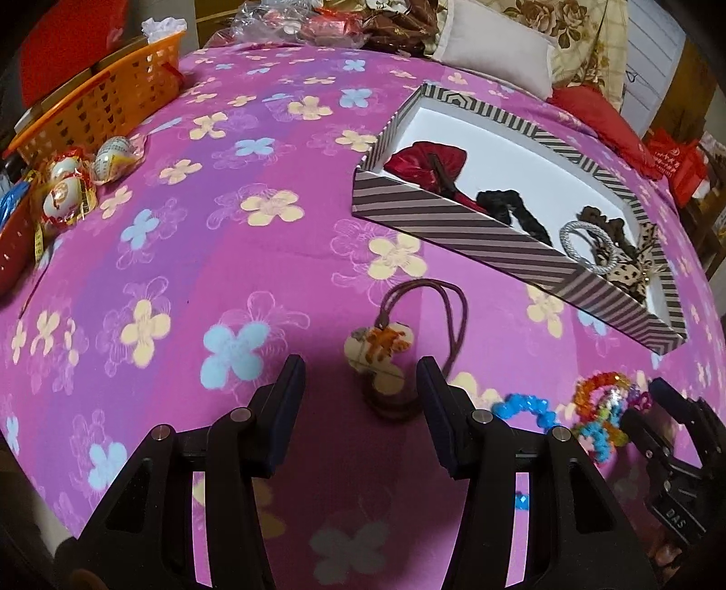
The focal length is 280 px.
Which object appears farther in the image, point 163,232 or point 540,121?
point 540,121

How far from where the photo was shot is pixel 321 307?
14.5 centimetres

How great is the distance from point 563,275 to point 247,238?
20.2 centimetres

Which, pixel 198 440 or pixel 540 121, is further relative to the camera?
pixel 540 121

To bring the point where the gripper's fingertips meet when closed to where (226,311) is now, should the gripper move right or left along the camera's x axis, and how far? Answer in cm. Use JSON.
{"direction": "left", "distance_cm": 7.1}

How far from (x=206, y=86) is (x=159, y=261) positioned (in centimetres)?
37.9

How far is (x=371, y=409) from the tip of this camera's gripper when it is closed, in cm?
2.0

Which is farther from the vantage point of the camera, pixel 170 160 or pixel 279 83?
pixel 279 83

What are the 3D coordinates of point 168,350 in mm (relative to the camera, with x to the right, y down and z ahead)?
(-103, 29, 124)

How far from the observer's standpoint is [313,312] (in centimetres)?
14.3

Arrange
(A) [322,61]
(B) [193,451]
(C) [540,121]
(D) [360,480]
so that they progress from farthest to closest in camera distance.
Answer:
(A) [322,61] → (C) [540,121] → (D) [360,480] → (B) [193,451]

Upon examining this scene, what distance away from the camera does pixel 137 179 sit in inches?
7.52

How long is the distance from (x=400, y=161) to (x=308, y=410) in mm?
181

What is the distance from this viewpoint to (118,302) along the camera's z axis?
0.436ft

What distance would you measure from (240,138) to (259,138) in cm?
2.1

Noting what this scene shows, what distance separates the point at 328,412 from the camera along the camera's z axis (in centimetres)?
12.0

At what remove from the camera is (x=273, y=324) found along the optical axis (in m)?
0.138

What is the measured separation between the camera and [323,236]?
0.169 metres

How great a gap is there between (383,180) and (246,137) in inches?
6.76

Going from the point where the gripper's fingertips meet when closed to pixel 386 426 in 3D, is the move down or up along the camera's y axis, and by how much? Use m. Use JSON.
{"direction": "down", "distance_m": 0.025}

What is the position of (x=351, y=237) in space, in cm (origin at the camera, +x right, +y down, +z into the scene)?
(-0.5, -3.7, 17.0)

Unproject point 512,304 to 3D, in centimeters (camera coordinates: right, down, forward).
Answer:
(9.6, 0.5, 15.7)

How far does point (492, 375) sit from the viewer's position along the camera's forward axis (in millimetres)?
134

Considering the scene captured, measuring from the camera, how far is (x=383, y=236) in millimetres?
173

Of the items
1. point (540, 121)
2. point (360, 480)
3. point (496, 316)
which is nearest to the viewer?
point (360, 480)

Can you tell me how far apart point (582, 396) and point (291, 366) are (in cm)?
17.0

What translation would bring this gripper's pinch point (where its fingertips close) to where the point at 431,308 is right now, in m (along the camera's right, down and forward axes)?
(0.040, -0.029, 0.020)
